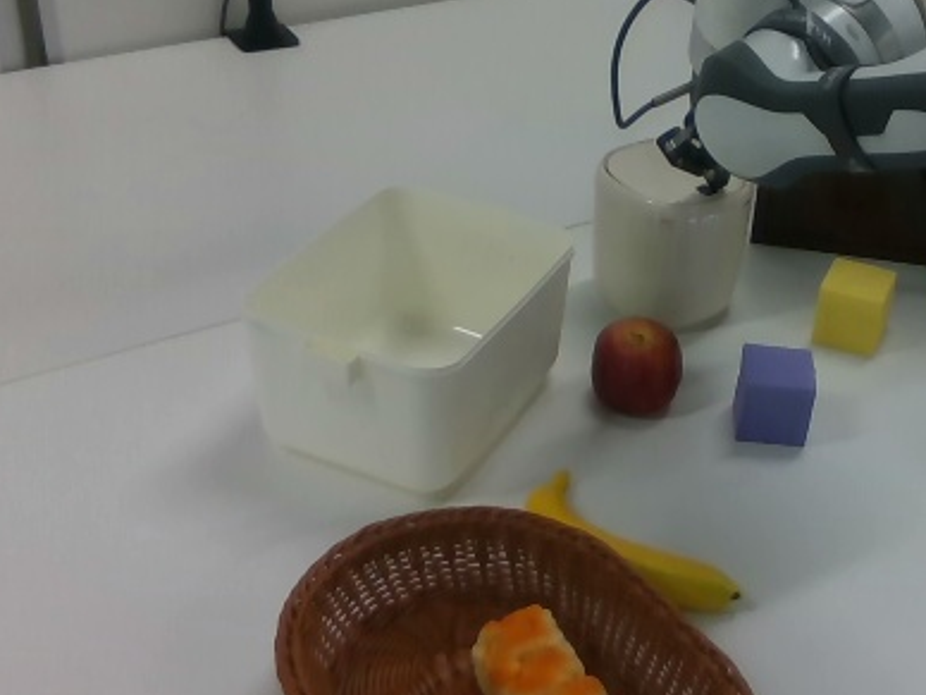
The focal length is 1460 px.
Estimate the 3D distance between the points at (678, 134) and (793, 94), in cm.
29.3
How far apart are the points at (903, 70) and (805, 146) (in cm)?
9.6
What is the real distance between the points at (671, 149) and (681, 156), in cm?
1.0
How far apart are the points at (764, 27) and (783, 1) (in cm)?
4.3
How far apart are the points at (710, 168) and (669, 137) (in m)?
0.070
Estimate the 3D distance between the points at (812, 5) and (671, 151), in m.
0.246
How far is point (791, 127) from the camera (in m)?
0.927
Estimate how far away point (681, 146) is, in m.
1.203
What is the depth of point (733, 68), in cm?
94.9
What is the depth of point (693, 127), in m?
1.191
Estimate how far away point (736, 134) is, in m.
0.957
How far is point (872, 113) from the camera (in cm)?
87.2
